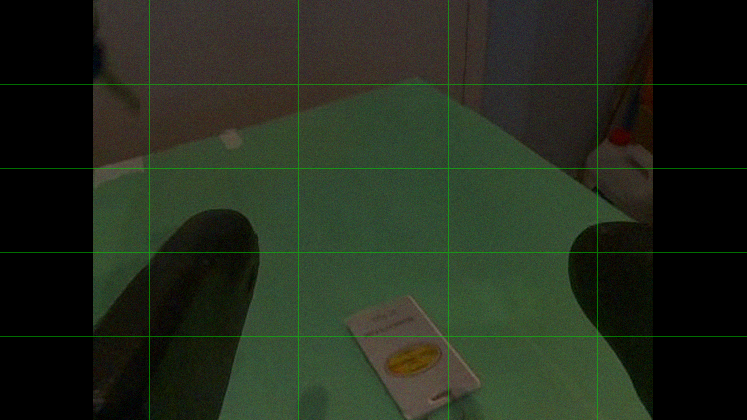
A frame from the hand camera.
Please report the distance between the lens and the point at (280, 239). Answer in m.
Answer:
0.400 m
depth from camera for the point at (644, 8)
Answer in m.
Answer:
0.914 m
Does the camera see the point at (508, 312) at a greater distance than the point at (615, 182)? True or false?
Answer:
False
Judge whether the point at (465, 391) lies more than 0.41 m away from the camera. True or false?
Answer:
False
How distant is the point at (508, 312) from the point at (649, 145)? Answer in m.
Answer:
0.749 m
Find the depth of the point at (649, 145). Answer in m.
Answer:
0.925 m
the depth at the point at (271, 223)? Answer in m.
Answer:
0.417 m
